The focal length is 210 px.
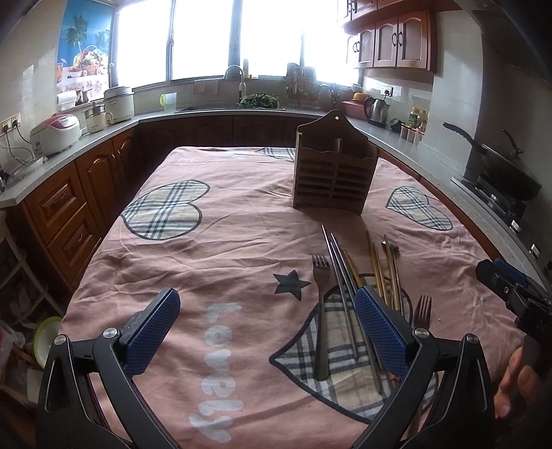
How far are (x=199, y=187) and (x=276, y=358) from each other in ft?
1.199

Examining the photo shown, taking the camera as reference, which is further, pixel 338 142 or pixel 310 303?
pixel 338 142

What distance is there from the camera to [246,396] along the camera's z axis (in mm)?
139

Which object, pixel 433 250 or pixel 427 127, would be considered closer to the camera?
pixel 433 250

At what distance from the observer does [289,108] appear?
1.460m

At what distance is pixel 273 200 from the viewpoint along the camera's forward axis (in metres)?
0.405

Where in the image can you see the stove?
[498, 202]

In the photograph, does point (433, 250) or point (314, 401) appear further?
point (433, 250)

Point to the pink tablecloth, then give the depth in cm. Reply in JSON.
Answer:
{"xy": [214, 235], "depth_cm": 31.1}

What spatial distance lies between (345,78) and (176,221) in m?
2.226

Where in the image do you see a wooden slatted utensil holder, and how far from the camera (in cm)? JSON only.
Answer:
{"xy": [334, 171], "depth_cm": 34.6}

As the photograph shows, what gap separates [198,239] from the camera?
30.0 cm

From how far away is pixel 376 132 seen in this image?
104.3 centimetres

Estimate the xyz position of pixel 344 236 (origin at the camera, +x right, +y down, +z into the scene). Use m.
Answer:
(0.127, 0.016, 0.328)

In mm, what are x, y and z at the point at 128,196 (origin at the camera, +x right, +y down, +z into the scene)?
(-922, -203, 1207)

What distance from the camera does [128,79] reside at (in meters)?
1.496

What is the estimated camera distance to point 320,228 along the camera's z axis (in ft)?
1.128

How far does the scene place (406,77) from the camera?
985 mm

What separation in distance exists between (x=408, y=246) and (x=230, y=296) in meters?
0.306

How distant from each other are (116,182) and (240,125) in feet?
2.907

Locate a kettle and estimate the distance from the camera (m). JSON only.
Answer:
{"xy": [376, 111], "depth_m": 1.271}
